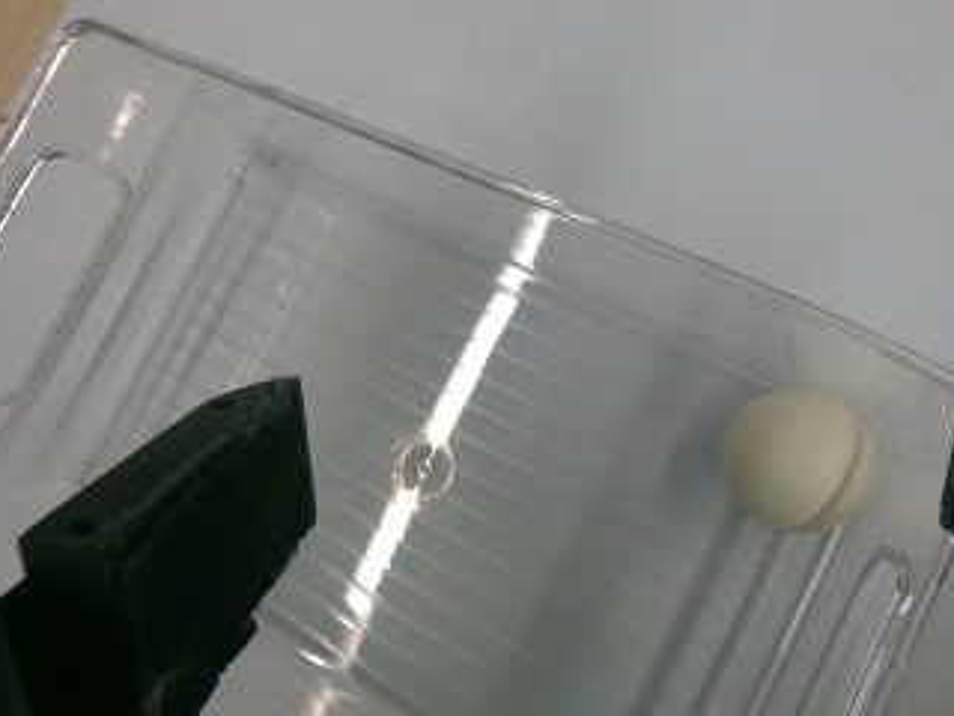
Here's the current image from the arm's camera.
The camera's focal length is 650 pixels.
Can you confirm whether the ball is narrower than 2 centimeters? no
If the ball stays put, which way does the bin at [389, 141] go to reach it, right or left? right
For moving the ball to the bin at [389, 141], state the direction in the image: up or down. up
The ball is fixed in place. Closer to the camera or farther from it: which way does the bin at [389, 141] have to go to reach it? closer
